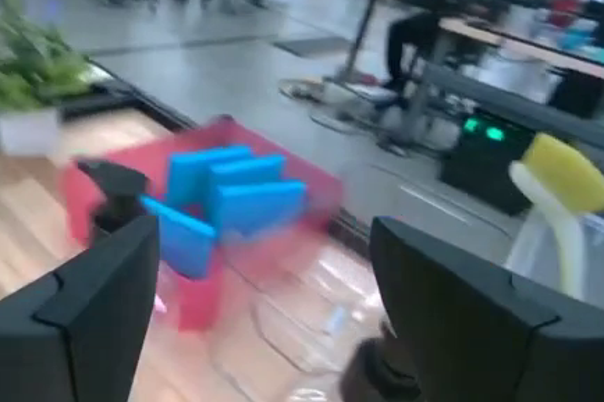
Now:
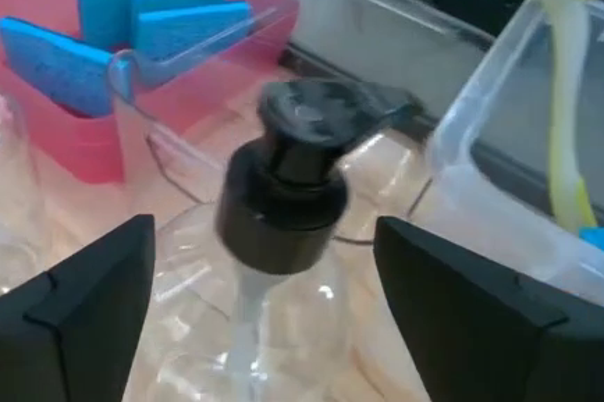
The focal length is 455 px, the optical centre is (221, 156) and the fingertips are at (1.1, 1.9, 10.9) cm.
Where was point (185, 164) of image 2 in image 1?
[283, 330]
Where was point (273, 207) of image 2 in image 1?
[385, 388]
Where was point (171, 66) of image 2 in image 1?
[254, 240]
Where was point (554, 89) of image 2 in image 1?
[564, 285]
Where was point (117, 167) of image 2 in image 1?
[205, 321]
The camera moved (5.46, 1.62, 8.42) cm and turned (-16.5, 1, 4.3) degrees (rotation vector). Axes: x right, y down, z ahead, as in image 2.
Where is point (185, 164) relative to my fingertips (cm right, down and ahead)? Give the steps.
In image 1: (283, 330)
Lens distortion: small
Corrected for the turn = (283, 330) rotated by (16.5, -1, -4.3) degrees = (279, 187)
Parallax in x = 279 - 185 = 94 px
Pixels from centre = 279 - 221 = 58 px
Depth = (focal length * move right - pixels from centre * move ahead) / parallax = (455 * 5.46 - 58 * 8.42) / 94 = (2484.3 - 488.36) / 94 = 1995.94 / 94 = 21.2 cm
Right of the camera = (x - centre x) * depth / focal length = (185 - 221) * 21.2 / 455 = -1.7 cm
Down from the camera = (y - centre y) * depth / focal length = (164 - 156) * 21.2 / 455 = 0.4 cm
Offset = (right, down, depth) - fingertips = (-1.7, 0.4, 21.2) - (1.1, 1.9, 10.9) = (-2.8, -1.5, 10.3) cm
Between the fingers? no
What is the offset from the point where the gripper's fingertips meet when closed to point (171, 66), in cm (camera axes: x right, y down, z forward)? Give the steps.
In image 1: (254, 240)
Lens distortion: small
Corrected for the turn = (254, 240) rotated by (16.5, -1, -4.3) degrees = (247, 106)
Parallax in x = 247 - 171 = 76 px
Pixels from centre = 247 - 221 = 26 px
Depth = (focal length * move right - pixels from centre * move ahead) / parallax = (455 * 5.46 - 26 * 8.42) / 76 = (2484.3 - 218.92) / 76 = 2265.38 / 76 = 29.8 cm
Right of the camera = (x - centre x) * depth / focal length = (171 - 221) * 29.8 / 455 = -3.3 cm
Down from the camera = (y - centre y) * depth / focal length = (66 - 156) * 29.8 / 455 = -5.9 cm
Offset = (right, down, depth) - fingertips = (-3.3, -5.9, 29.8) - (1.1, 1.9, 10.9) = (-4.4, -7.8, 18.9) cm
Between the fingers? no
